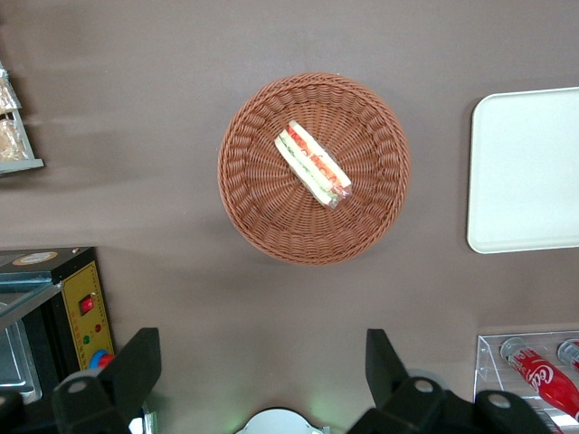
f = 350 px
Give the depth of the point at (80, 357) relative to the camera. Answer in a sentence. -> The photo places the point at (80, 357) at a depth of 57.7 cm.
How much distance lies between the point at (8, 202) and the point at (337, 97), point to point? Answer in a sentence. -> Between the point at (8, 202) and the point at (337, 97), the distance is 59.3 cm.
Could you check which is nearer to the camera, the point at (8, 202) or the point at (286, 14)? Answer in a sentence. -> Between the point at (8, 202) and the point at (286, 14), the lens is nearest to the point at (286, 14).
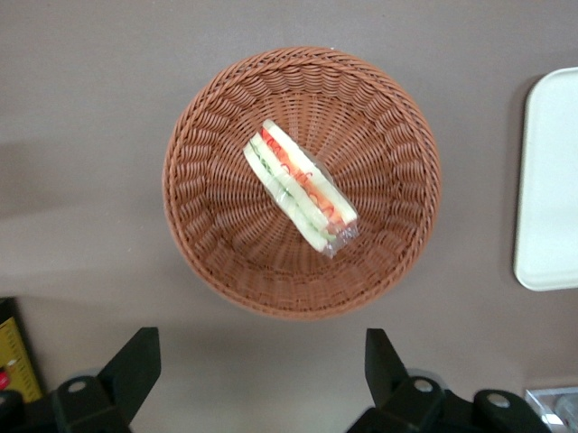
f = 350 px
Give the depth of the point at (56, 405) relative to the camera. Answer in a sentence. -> The photo places the point at (56, 405) at a depth of 9.7 cm.
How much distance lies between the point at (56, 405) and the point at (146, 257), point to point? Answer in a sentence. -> Between the point at (56, 405) and the point at (146, 257), the distance is 37.3 cm.
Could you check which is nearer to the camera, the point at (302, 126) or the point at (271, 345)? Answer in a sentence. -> Between the point at (302, 126) and the point at (271, 345), the lens is nearest to the point at (302, 126).
